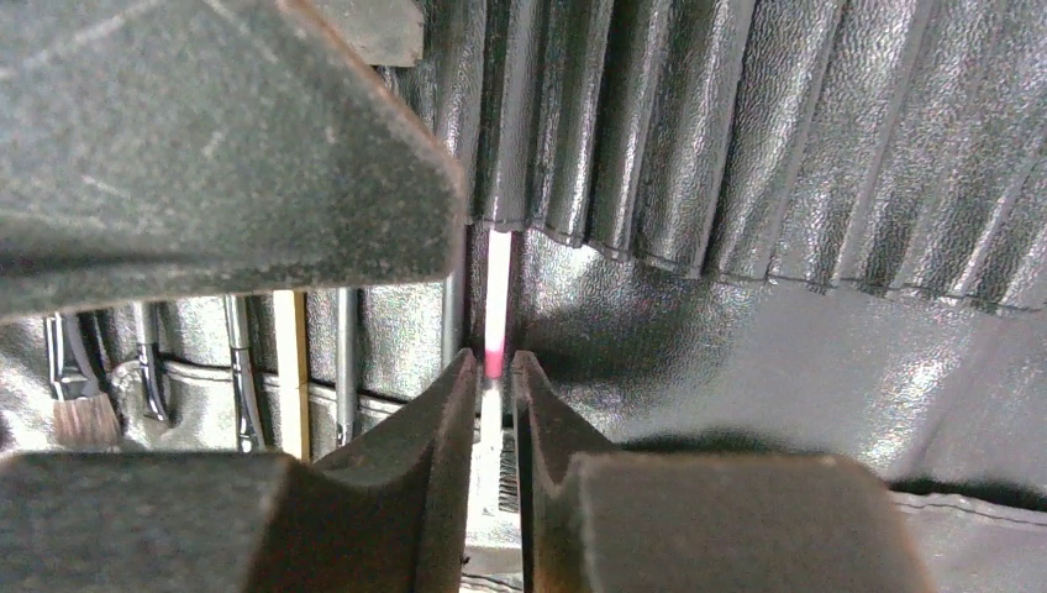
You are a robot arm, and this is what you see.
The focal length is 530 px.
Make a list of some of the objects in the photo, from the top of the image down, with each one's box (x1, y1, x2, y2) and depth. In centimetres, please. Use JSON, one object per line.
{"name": "black metal tool", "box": [336, 287, 358, 446], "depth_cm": 15.3}
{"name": "yellow wooden stick", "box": [273, 290, 310, 462], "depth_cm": 15.7}
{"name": "black metal tool", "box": [225, 295, 265, 452], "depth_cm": 17.5}
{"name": "black metal tool", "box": [132, 301, 170, 425], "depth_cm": 16.5}
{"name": "black brush", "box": [44, 313, 121, 448], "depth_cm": 18.2}

